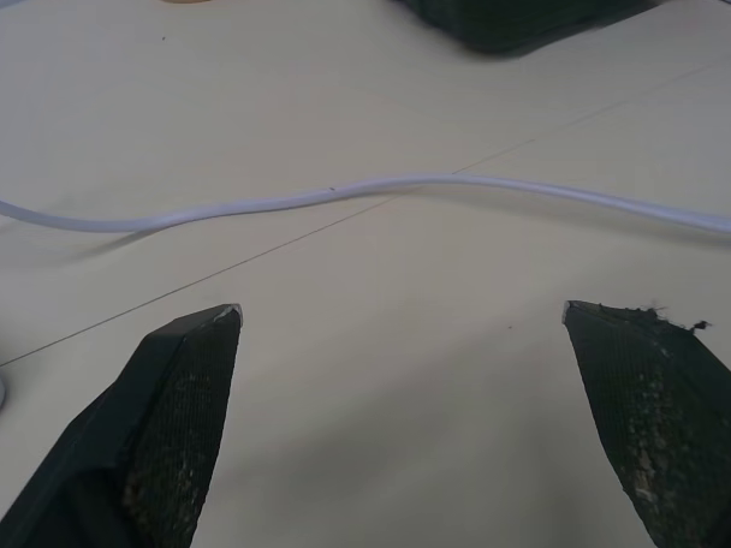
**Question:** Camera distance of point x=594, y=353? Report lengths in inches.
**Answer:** I'd estimate 3.5 in.

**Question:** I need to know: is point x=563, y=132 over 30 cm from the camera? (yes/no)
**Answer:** no

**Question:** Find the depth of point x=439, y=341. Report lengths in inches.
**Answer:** 5.6 in, roughly.

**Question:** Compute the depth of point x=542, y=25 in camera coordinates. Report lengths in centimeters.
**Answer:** Point x=542, y=25 sits about 23.8 cm away.

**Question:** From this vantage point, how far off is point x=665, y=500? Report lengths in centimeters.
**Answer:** It's 6.9 cm away.

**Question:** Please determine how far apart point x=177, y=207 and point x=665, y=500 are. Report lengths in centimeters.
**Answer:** Looks like 20.7 cm.

